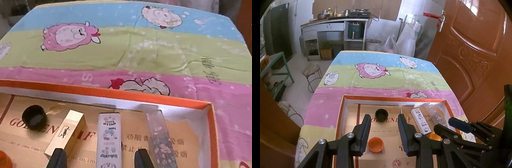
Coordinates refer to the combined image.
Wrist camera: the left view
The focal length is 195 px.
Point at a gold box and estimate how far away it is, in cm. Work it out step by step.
Pixel: (66, 132)
Edge pixels: (56, 130), (76, 141)
Size in pixels = √((76 - 56)² + (141 - 130)²) = 23 px
Physical size ≈ 2.4 cm
Depth = focal length · physical size / size in pixels = 195 · 2.4 / 23 = 20.3 cm
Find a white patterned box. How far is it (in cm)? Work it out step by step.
Pixel: (109, 146)
Edge pixels: (96, 147), (122, 147)
Size in pixels = 122 - 96 = 26 px
Physical size ≈ 2.5 cm
Depth = focal length · physical size / size in pixels = 195 · 2.5 / 26 = 18.8 cm
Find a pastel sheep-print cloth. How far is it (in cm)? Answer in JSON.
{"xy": [122, 39], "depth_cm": 32.9}
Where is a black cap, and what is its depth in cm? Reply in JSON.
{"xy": [33, 117], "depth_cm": 23.0}
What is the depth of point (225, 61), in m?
0.281
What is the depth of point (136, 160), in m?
0.115
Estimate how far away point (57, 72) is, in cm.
28.9
